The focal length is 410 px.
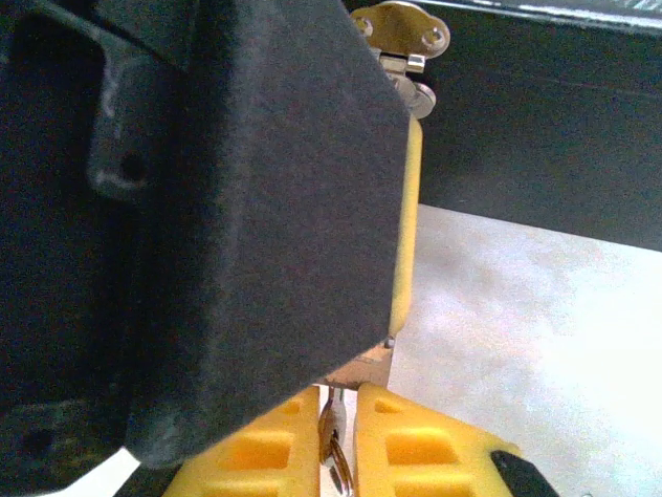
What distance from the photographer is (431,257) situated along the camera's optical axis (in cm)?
15.3

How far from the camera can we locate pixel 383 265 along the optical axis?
6.0cm

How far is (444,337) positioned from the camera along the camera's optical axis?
5.55 inches

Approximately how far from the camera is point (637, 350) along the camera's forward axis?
0.448 ft

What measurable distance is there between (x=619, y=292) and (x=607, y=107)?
76mm

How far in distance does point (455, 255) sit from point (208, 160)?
12.6 cm

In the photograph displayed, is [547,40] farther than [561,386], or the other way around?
[561,386]

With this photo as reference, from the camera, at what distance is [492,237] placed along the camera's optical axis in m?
0.155

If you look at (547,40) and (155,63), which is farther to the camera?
(547,40)

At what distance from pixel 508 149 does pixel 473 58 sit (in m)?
0.035

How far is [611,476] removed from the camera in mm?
123

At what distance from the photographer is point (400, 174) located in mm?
64

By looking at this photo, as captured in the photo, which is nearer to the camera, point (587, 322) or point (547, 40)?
point (547, 40)

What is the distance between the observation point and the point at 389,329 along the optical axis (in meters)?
0.062

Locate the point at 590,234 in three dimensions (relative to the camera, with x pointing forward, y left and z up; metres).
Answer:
(0.151, -0.096, 0.005)

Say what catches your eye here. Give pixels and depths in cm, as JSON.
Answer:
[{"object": "brass hasp", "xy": [401, 28], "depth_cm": 9.2}, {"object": "key", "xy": [333, 449], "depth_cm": 9.2}]

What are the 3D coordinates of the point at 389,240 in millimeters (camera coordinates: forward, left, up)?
(62, -9, 1)

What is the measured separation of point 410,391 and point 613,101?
3.92 inches
